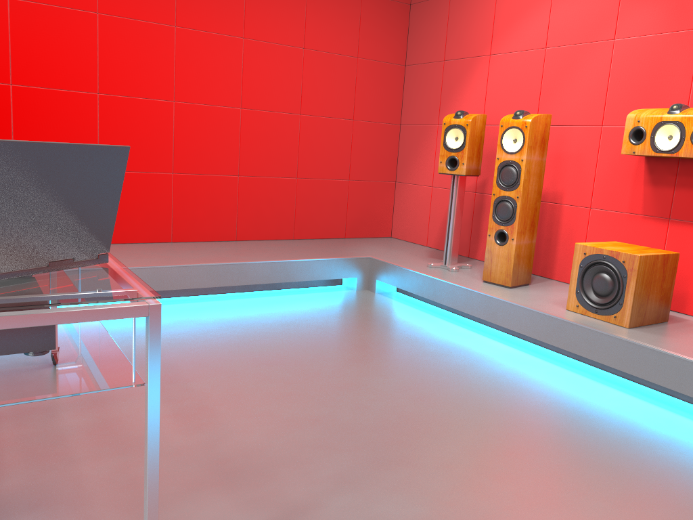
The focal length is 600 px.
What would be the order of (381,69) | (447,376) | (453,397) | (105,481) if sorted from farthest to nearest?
(381,69) → (447,376) → (453,397) → (105,481)

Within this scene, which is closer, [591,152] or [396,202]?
[591,152]

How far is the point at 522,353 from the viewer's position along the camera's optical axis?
321cm

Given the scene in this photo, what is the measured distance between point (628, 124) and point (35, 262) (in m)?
3.04

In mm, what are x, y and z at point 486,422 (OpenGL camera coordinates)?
(543, -630, -2333)

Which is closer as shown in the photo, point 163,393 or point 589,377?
point 163,393

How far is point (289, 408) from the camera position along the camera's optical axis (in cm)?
233

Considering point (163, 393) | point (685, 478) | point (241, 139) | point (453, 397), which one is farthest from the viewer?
point (241, 139)

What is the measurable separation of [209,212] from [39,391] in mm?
3359

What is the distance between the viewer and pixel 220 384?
8.26ft

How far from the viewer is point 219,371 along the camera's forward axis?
8.72 ft

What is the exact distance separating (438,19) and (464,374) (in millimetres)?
3178

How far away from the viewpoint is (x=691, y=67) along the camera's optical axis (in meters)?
3.18

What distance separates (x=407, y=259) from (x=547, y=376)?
1.66 meters

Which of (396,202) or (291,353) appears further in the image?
(396,202)

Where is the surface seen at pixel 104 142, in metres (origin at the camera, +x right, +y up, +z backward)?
(-1.62, 0.78, -4.01)

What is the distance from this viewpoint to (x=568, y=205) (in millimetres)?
3862

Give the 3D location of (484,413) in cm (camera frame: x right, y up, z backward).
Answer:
(55, -62, -241)

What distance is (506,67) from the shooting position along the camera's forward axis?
424 cm

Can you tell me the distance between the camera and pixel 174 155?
4.27 m

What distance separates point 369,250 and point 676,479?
2.93 metres

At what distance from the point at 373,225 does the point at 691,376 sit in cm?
319

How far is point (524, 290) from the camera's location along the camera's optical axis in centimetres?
358
